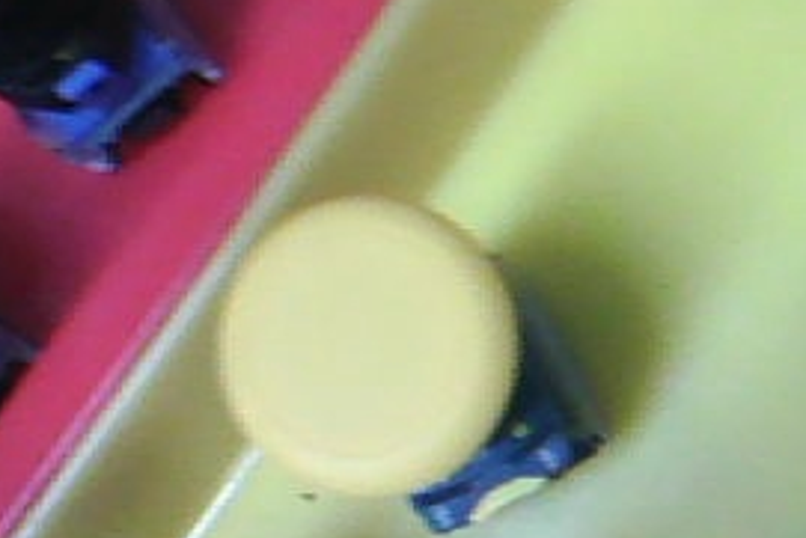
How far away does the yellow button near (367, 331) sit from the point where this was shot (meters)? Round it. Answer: 0.18 m.
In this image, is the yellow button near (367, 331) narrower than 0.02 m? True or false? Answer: False.
